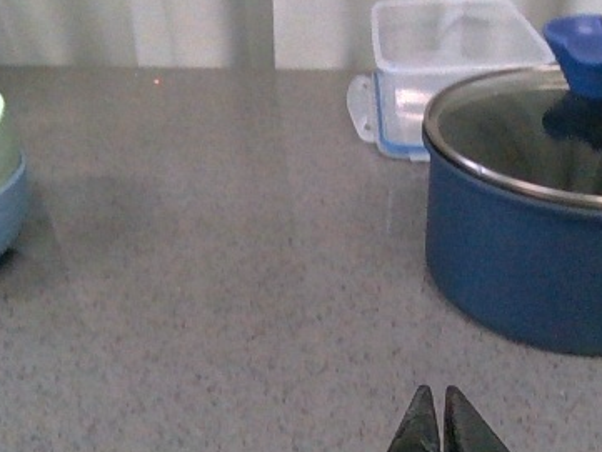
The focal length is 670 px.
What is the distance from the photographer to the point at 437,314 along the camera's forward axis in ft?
1.117

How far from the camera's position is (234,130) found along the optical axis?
57.0 centimetres

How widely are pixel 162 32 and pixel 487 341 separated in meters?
0.518

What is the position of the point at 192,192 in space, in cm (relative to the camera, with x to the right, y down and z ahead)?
(-7.5, -2.3, 47.5)

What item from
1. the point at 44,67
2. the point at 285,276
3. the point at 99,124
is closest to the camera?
the point at 285,276

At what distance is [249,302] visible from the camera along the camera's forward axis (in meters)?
0.359

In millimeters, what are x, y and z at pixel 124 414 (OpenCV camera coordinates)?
(-76, 82, 293)

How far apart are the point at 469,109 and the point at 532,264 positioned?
9.5cm

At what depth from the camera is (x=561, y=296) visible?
28.8cm

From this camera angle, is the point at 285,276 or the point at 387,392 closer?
the point at 387,392

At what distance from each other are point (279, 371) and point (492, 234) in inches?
4.62

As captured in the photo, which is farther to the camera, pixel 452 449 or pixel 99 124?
pixel 99 124

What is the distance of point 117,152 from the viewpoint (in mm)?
542

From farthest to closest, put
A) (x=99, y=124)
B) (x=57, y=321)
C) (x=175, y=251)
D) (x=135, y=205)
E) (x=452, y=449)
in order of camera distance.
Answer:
(x=99, y=124) → (x=135, y=205) → (x=175, y=251) → (x=57, y=321) → (x=452, y=449)

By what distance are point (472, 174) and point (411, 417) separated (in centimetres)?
21.4

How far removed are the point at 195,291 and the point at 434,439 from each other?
29.8cm

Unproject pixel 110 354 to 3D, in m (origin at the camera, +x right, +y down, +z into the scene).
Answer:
(-0.092, 0.063, 0.330)

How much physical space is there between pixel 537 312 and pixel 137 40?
557 mm

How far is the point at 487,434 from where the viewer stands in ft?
0.278

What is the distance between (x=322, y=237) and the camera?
1.358 ft

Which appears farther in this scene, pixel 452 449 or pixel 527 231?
pixel 527 231

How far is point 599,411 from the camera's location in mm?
275

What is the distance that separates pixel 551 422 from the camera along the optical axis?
0.891 feet
